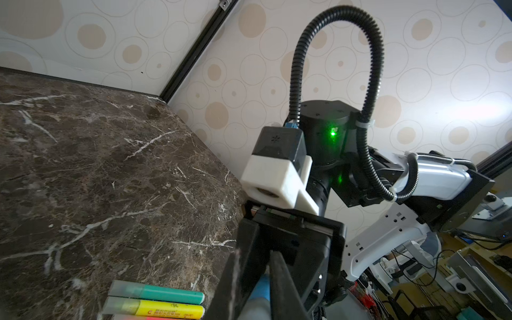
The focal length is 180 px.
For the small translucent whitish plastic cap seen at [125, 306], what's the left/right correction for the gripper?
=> 0.15 m left
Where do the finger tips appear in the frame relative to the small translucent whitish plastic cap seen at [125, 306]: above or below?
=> above
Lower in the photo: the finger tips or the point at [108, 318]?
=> the point at [108, 318]
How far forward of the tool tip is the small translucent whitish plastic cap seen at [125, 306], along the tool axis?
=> 0.05 m
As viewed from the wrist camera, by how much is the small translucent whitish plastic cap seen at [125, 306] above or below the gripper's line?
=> 0.15 m down
